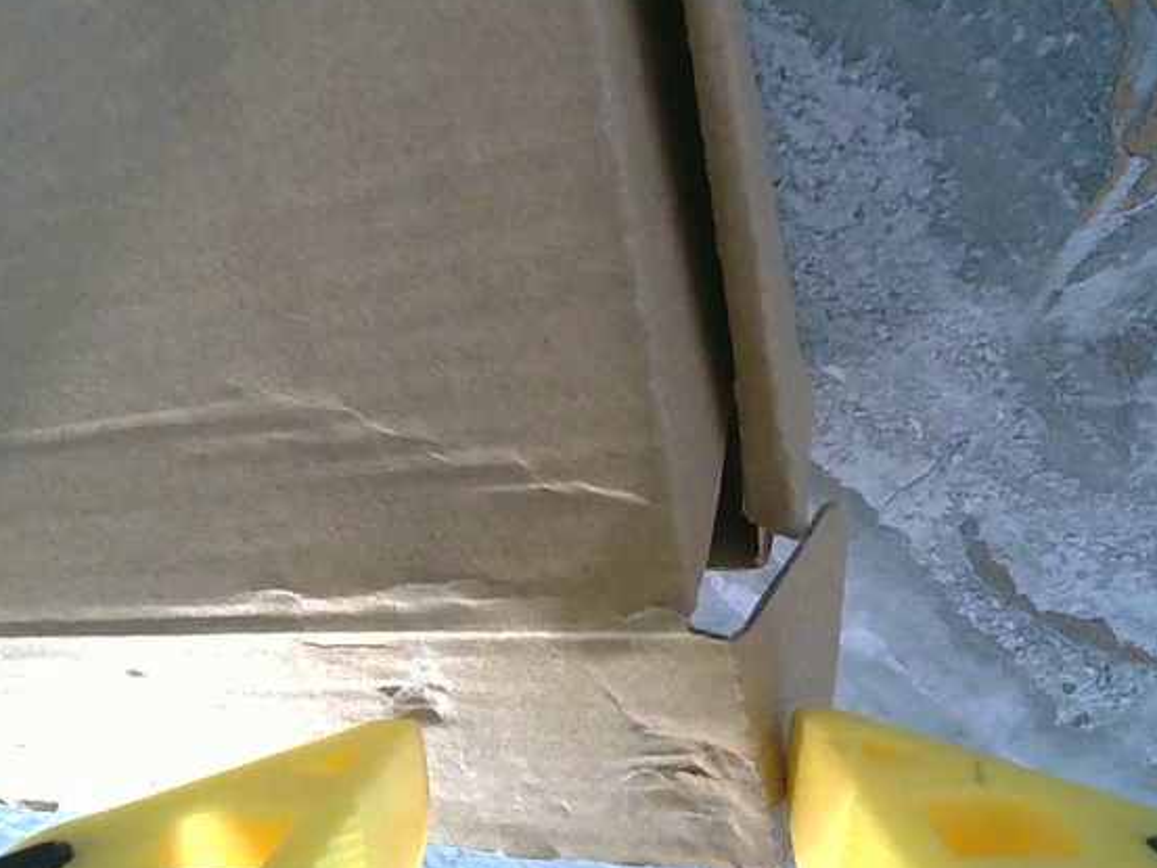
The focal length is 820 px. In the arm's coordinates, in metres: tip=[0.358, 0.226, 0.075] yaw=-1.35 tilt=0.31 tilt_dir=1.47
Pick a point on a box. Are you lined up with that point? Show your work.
Box: at (373, 385)
Spot straight below the gripper: (609, 746)
Gap right in the picture ≈ -0.026 m
Gap up in the picture ≈ 0.041 m
Picture right, in the arm's axes = (cos(yaw), sin(yaw)) = (cos(-1.35), sin(-1.35)) = (0.219, -0.976)
Picture up, in the arm's axes = (-sin(yaw), cos(yaw)) = (0.976, 0.219)
Move = gap right × picture right + gap up × picture up = -0.026 × (0.219, -0.976) + 0.041 × (0.976, 0.219) = (0.034, 0.034) m
Target = tip + move = (0.358, 0.226) + (0.034, 0.034) = (0.392, 0.260) m
Distance to move = √(0.034² + 0.034²) = 0.048 m
Lined up (within 0.02 m)? 0.048 ≥ 0.02, so no
